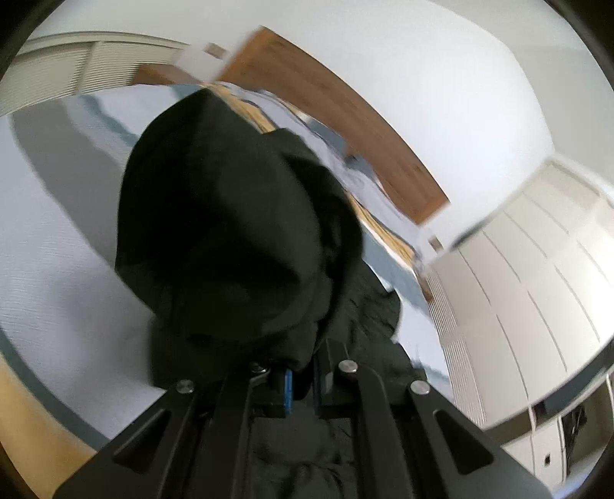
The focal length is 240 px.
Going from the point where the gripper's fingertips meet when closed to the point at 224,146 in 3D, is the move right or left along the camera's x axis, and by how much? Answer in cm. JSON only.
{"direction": "left", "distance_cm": 2.1}

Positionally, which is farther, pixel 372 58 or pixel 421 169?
pixel 421 169

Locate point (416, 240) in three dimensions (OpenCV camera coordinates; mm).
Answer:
(719, -103, 1416)

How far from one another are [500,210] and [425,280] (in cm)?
96.0

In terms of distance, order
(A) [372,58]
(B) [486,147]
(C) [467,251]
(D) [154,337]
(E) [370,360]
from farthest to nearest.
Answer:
(C) [467,251] → (B) [486,147] → (A) [372,58] → (E) [370,360] → (D) [154,337]

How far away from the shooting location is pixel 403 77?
1.055m

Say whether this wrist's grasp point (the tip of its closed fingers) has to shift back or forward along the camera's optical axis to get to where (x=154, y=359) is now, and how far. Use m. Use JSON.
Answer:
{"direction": "forward", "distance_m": 0.073}

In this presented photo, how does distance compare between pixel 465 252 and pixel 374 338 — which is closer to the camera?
pixel 374 338

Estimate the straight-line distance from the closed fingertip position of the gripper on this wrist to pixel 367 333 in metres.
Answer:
0.356

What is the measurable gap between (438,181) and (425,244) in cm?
56.4

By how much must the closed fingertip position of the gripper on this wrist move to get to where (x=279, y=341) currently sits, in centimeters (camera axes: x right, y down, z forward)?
(-0.9, -0.7, -5.6)

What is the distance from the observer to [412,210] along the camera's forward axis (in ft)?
5.165

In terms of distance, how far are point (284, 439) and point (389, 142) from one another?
61.41 inches

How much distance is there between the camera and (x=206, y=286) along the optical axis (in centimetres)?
6.7

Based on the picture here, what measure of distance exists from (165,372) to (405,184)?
1638 mm

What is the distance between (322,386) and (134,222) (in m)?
0.084

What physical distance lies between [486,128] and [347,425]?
1922 millimetres

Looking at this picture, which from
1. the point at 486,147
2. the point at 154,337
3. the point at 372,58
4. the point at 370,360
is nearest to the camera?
the point at 154,337

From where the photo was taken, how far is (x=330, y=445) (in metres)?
0.215

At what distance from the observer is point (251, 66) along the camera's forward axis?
42.25 inches

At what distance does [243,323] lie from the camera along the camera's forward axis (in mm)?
66

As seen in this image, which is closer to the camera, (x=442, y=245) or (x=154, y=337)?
(x=154, y=337)

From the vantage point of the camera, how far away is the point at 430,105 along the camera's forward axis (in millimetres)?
1139

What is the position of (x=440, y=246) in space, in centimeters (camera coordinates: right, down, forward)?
(116.1, -8.7, 179.8)

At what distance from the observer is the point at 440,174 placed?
141.7 centimetres

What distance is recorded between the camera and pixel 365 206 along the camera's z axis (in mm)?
1246

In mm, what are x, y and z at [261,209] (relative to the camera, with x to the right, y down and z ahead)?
(-12, -12, 60)
